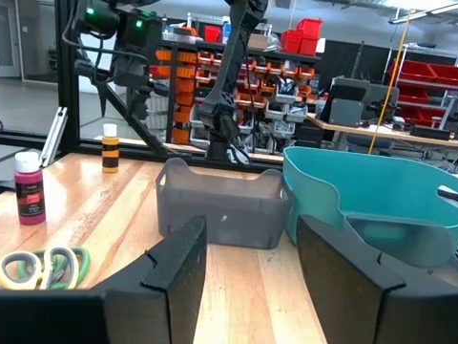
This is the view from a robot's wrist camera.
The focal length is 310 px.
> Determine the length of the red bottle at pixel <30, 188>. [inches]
about 4.1 in
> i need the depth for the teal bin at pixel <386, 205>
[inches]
about 24.2 in
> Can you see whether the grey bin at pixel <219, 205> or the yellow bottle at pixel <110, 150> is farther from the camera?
the yellow bottle
